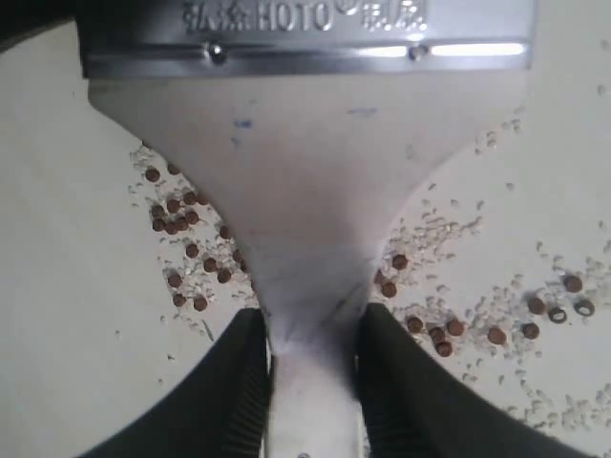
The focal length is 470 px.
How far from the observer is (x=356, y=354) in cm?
10.9

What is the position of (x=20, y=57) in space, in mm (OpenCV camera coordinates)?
(-176, -95, 296)

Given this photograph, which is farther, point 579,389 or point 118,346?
point 118,346

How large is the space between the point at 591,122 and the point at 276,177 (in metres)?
0.183

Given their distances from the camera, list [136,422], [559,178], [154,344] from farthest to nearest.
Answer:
[154,344]
[559,178]
[136,422]

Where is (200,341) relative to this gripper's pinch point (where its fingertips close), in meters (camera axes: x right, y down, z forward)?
(-0.062, 0.044, 0.159)

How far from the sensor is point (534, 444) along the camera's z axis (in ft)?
0.203

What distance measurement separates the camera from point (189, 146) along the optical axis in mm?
92

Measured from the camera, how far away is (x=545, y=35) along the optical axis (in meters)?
0.215

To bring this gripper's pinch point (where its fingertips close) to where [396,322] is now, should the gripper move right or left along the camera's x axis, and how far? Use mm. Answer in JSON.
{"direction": "right", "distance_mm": 19}

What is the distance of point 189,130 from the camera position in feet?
0.297

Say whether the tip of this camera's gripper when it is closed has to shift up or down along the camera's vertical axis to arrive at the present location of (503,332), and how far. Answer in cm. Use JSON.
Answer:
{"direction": "down", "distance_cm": 2.5}

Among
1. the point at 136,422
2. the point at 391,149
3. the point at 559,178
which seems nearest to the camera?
the point at 136,422

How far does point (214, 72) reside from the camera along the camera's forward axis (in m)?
0.088

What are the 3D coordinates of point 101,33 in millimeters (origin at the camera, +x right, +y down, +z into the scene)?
(-36, -31, 85)

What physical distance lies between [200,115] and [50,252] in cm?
26.1

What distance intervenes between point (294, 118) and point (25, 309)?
300 millimetres

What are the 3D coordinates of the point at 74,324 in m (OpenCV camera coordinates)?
(-0.146, 0.073, 0.304)

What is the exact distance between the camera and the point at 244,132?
91 millimetres

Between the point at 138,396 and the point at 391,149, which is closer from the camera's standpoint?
the point at 391,149

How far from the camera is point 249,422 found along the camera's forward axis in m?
0.092

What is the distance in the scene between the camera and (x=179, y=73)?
0.286ft

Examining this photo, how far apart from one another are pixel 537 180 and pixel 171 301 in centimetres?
20.9

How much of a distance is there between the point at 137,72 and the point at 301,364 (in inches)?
2.76

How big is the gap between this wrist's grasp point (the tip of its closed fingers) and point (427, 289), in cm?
13.4

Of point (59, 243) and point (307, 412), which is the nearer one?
point (307, 412)

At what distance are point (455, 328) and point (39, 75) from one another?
283 mm
